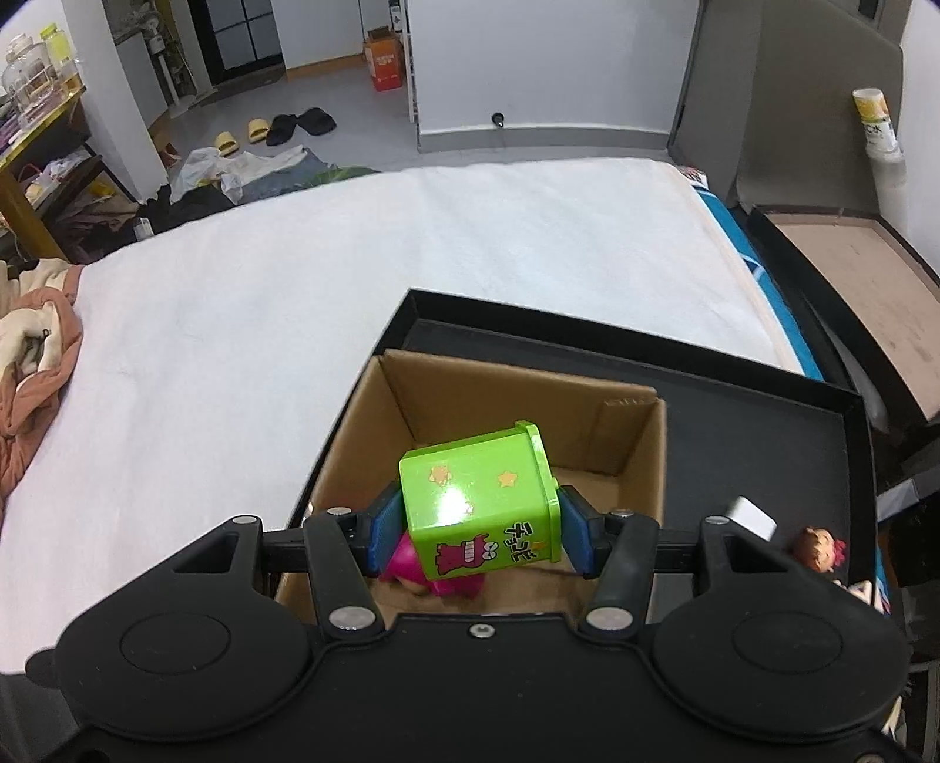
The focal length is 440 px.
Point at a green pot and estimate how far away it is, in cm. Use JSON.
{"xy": [481, 499], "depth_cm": 12.2}
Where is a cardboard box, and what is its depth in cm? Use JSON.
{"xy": [383, 46], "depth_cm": 147.8}
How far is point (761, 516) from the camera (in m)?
0.244
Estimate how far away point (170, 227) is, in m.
1.030
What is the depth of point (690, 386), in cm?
32.1
